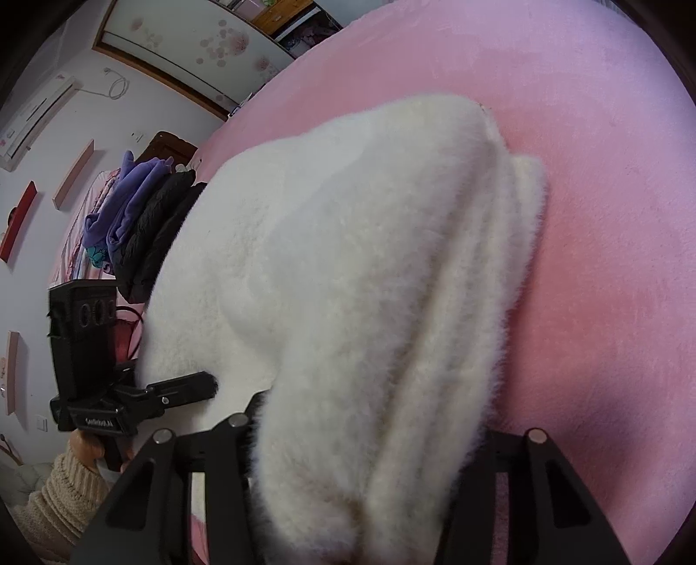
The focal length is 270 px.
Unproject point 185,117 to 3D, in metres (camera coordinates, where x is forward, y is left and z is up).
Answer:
(1.536, 1.391, 1.525)

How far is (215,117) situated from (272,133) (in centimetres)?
219.7

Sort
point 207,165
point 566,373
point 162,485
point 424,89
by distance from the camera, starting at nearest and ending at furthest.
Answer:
1. point 162,485
2. point 566,373
3. point 424,89
4. point 207,165

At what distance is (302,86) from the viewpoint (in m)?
0.459

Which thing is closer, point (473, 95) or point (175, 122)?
point (473, 95)

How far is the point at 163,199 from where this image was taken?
0.398 metres

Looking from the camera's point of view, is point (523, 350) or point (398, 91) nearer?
point (523, 350)

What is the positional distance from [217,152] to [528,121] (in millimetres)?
1158

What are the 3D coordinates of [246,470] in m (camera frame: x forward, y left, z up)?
(0.061, 0.030, -0.050)

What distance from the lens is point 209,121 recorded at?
173.6 cm

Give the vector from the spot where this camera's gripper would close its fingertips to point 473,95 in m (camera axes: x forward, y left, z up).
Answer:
(0.008, -0.090, 0.186)

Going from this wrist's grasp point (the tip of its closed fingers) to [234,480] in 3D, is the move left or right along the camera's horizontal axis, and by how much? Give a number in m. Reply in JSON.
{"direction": "left", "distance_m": 0.031}

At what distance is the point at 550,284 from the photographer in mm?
84

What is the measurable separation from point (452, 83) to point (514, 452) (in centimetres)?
24.9

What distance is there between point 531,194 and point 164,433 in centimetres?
17.2

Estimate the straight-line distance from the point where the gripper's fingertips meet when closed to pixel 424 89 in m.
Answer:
0.236

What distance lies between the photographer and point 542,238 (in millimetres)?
91

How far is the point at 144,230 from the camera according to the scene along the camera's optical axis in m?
0.384

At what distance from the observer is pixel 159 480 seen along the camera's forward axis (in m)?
0.043

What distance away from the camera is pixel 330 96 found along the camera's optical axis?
308 mm

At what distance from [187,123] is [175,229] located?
6.630 ft

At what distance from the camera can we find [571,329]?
0.244ft

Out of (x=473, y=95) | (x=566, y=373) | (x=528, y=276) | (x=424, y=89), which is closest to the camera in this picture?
(x=566, y=373)

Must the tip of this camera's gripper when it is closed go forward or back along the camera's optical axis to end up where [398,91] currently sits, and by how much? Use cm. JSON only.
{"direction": "forward", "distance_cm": 7.0}

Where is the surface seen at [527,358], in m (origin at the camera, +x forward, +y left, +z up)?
(0.083, -0.068, -0.023)

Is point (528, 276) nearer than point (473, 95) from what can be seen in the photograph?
Yes

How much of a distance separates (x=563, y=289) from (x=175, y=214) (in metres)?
0.573
